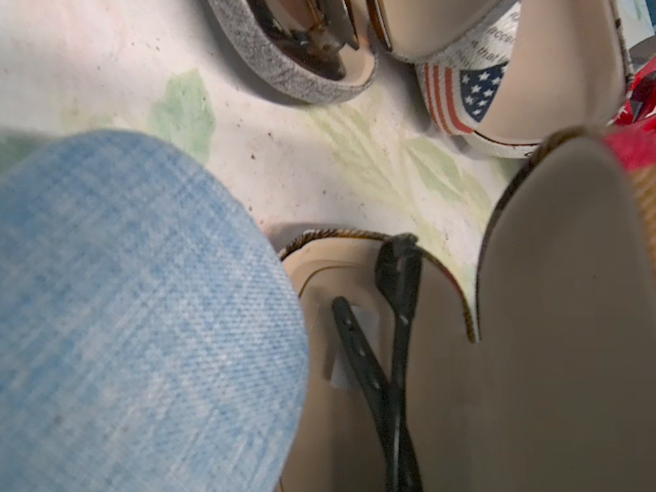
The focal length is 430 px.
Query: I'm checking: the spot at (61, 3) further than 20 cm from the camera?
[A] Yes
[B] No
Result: [B] No
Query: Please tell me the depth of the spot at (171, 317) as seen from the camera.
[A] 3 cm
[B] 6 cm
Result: [B] 6 cm
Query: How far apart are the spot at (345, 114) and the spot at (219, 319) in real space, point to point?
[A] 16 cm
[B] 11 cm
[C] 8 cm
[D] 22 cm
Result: [B] 11 cm
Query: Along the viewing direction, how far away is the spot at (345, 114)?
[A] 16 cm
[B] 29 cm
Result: [A] 16 cm
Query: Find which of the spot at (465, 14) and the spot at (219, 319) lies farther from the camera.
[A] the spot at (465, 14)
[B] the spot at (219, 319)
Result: [A] the spot at (465, 14)
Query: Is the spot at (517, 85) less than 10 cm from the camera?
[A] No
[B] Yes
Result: [A] No
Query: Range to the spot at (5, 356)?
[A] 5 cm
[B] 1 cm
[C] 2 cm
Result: [A] 5 cm
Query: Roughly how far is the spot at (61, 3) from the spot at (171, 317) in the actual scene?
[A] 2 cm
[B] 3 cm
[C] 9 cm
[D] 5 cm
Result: [C] 9 cm
